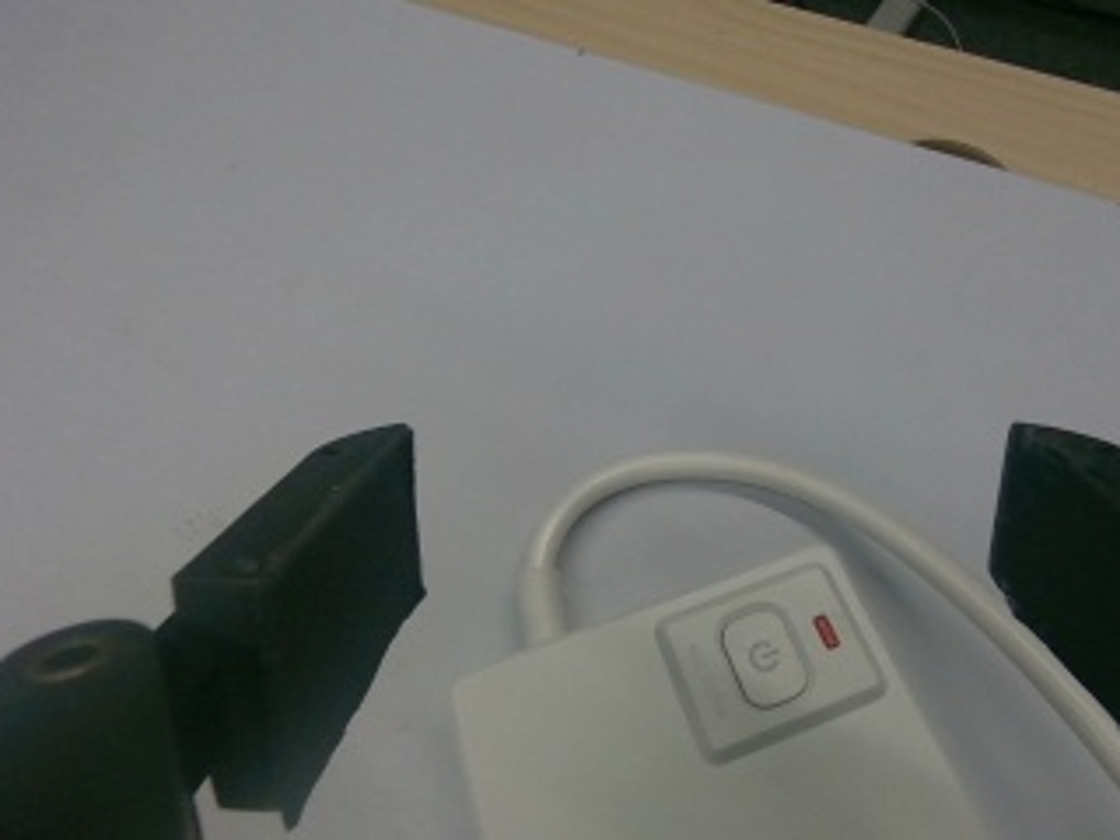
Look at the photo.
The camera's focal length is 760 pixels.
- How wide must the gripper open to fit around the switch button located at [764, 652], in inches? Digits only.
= 0.5
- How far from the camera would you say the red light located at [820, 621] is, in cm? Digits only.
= 15.0
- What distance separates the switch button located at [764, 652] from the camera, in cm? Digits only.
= 14.7
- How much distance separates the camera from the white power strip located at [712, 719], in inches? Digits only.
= 5.6
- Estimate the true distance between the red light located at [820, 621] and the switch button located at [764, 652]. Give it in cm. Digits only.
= 1.3
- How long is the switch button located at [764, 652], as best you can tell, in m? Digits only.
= 0.019
